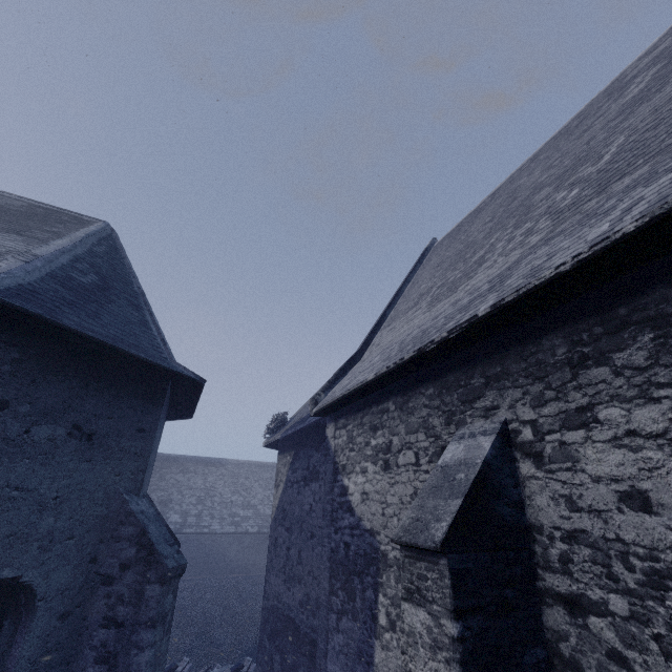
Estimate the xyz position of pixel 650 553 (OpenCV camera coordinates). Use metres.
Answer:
(2.15, 1.49, 2.29)

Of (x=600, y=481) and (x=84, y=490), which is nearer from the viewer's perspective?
(x=600, y=481)

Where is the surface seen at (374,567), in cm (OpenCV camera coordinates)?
(57, 345, 500)

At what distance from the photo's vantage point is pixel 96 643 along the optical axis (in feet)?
15.9

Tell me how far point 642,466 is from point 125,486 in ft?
22.9

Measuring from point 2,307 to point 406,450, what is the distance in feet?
19.3

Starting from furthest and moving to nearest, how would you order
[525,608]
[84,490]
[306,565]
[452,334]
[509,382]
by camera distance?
[306,565], [84,490], [452,334], [509,382], [525,608]

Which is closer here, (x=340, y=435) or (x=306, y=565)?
(x=340, y=435)

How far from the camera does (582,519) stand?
270cm

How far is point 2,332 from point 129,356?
1629 millimetres

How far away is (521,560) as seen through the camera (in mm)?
2939

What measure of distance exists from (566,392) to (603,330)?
24.2 inches

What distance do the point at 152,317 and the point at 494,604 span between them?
25.7 ft

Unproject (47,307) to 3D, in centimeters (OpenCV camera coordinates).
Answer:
(-452, -45, 527)

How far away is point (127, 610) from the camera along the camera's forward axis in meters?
5.02

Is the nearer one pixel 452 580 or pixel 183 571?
pixel 452 580

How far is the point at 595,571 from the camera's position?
8.36 ft

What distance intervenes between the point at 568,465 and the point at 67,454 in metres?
6.55

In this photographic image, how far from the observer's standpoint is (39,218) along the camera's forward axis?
25.1ft

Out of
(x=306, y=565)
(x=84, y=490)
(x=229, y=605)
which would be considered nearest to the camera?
(x=84, y=490)

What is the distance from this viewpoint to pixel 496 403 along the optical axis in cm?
368

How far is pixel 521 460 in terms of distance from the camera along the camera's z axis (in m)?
3.28

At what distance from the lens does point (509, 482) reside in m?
3.20
